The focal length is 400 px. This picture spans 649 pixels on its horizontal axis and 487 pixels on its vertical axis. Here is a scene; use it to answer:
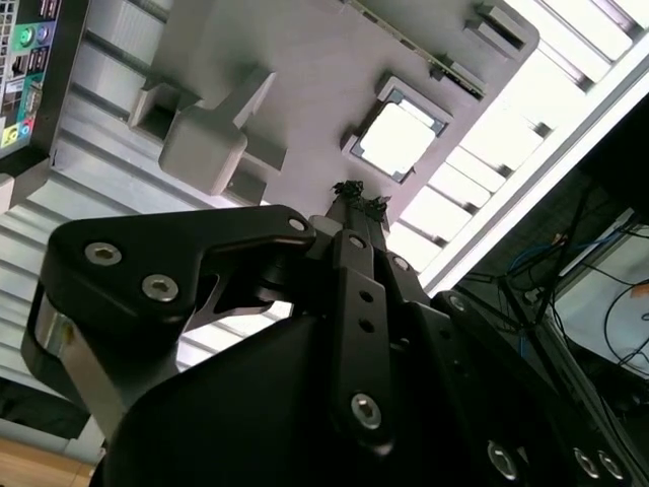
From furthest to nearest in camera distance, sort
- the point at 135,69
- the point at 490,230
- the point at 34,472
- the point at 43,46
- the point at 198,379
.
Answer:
1. the point at 34,472
2. the point at 490,230
3. the point at 135,69
4. the point at 43,46
5. the point at 198,379

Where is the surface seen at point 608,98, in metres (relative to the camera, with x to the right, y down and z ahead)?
(0.209, -0.104, 0.291)

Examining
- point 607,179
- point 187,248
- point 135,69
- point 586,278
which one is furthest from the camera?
point 586,278

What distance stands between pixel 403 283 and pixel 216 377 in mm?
67

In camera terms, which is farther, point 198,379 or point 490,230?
point 490,230

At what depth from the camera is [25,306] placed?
40.7 centimetres

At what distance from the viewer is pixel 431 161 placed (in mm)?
312

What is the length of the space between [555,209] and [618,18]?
1141mm

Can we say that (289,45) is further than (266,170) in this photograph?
No

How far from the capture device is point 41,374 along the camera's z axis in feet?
0.272

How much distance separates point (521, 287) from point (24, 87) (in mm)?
1449

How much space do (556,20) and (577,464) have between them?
28.8cm

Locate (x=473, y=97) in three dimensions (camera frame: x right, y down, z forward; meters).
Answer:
(0.099, -0.094, 0.263)

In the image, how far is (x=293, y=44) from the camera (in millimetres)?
269

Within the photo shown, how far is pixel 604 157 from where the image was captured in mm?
1140

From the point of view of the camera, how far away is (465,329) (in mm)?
107

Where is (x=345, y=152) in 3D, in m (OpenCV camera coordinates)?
(0.017, -0.065, 0.297)

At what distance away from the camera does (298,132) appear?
11.87 inches

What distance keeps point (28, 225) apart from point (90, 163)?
9.5cm

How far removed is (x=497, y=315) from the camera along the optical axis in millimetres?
1111

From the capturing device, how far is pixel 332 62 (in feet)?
0.902

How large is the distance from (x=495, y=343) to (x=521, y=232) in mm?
1353

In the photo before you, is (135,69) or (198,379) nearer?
(198,379)
